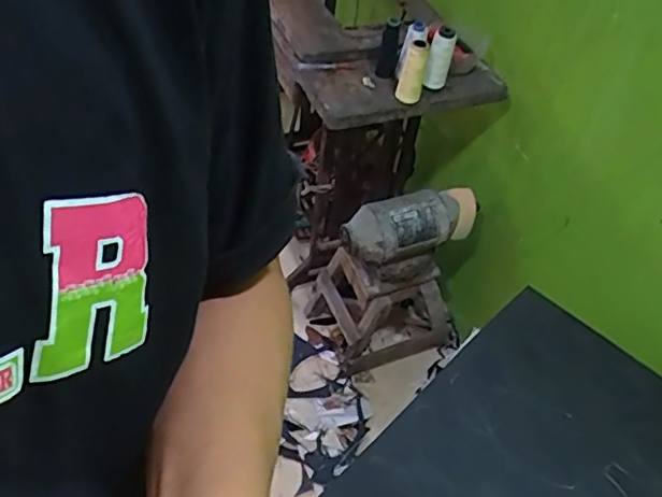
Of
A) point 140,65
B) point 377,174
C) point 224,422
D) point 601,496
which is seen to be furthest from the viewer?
point 377,174

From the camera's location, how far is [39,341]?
203 millimetres

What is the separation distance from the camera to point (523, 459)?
0.680 metres

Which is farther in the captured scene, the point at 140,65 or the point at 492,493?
the point at 492,493

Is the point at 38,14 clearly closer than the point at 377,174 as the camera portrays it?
Yes

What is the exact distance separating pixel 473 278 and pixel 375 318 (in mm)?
322

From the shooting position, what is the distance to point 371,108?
1.163 metres

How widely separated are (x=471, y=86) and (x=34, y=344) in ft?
3.889

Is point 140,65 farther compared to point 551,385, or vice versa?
point 551,385

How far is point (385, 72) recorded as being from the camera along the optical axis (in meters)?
1.202

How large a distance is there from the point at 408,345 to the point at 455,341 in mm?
125

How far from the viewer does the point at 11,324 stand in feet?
0.631

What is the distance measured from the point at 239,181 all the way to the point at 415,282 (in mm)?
1083

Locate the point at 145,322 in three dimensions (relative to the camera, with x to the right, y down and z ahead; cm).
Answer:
(-7.3, 2.9, 24.4)

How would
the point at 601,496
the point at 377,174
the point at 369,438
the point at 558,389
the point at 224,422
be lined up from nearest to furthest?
the point at 224,422 < the point at 601,496 < the point at 558,389 < the point at 369,438 < the point at 377,174

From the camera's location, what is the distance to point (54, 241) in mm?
196

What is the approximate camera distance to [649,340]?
45.20 inches

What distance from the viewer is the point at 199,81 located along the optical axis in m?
0.234

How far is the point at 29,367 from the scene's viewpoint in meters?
0.204

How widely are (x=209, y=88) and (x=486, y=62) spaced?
1161mm

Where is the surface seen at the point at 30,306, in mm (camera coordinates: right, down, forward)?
(-95, 18, 196)

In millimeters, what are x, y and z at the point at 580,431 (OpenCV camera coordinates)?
(283, 208, 699)
